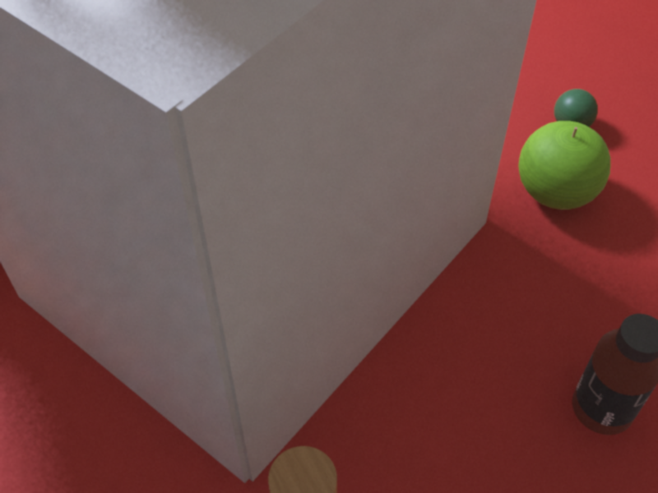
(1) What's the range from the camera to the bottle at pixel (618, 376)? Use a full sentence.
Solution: The distance from the camera to the bottle at pixel (618, 376) is 58 cm.
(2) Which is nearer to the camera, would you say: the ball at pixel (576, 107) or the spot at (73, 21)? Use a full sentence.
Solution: Of the two, the ball at pixel (576, 107) and the spot at (73, 21), the one nearest the camera is the spot at (73, 21).
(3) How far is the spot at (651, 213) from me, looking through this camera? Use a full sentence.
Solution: In this image, the depth of the spot at (651, 213) is roughly 77 cm.
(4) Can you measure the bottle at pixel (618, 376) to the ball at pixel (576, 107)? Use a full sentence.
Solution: A straight line from the bottle at pixel (618, 376) to the ball at pixel (576, 107) would be 30 cm long.
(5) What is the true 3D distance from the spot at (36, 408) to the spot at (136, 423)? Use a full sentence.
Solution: In the real scene, the spot at (36, 408) and the spot at (136, 423) are separated by 8 cm, point to point.
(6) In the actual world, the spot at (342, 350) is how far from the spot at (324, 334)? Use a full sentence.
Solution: Going straight from the spot at (342, 350) to the spot at (324, 334) covers 5 cm.
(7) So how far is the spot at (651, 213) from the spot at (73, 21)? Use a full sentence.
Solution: The distance of the spot at (651, 213) from the spot at (73, 21) is about 57 cm.
